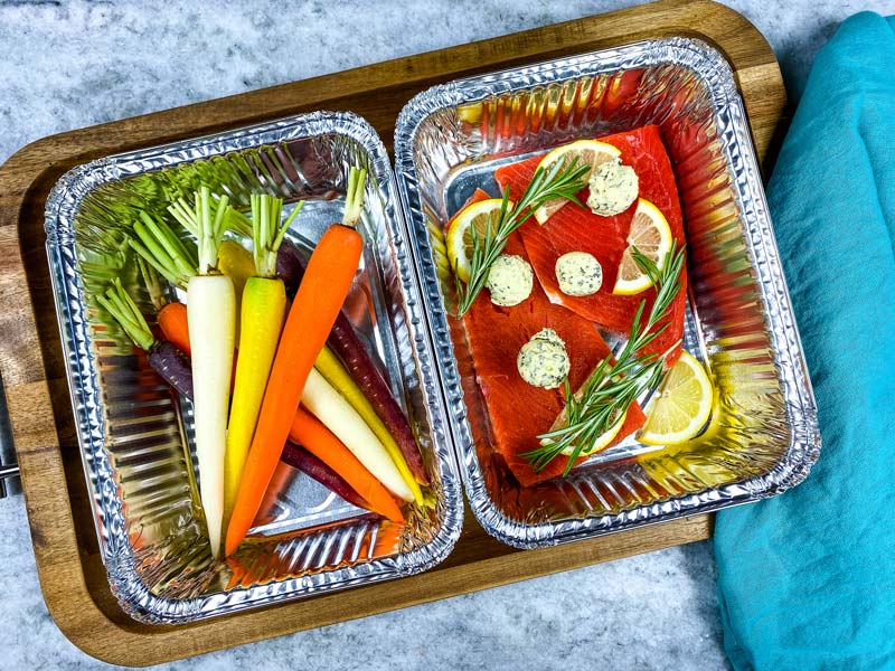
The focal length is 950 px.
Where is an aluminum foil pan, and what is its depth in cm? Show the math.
Position in the image: (162, 425)
Edges: (220, 134), (256, 604)
Size in the image = sqrt((256 - 220)^2 + (604 - 134)^2) = 471 px
Actual size: about 33.4 cm
Distance from the camera = focal length * actual size / size in the image = 950 * 33.4 / 471 = 67.4 cm
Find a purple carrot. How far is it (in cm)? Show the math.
Position in the image: (357, 366)
Edges: (281, 245), (426, 482)
Size in the image = sqrt((426 - 281)^2 + (482 - 245)^2) = 278 px
Actual size: about 20.5 cm
Distance from the camera = focal length * actual size / size in the image = 950 * 20.5 / 278 = 70.1 cm
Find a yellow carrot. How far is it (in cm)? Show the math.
Position in the image: (255, 341)
Edges: (226, 527), (275, 198)
Size in the image = sqrt((275 - 226)^2 + (527 - 198)^2) = 333 px
Actual size: about 23.1 cm
Distance from the camera = focal length * actual size / size in the image = 950 * 23.1 / 333 = 65.9 cm
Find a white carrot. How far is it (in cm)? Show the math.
Position in the image: (210, 358)
Edges: (204, 187), (217, 556)
Size in the image = sqrt((217 - 204)^2 + (556 - 187)^2) = 369 px
Actual size: about 25.7 cm
Distance from the camera = focal length * actual size / size in the image = 950 * 25.7 / 369 = 66.2 cm
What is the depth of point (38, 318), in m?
0.70
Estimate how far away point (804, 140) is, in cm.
69.2
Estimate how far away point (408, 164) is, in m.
0.67
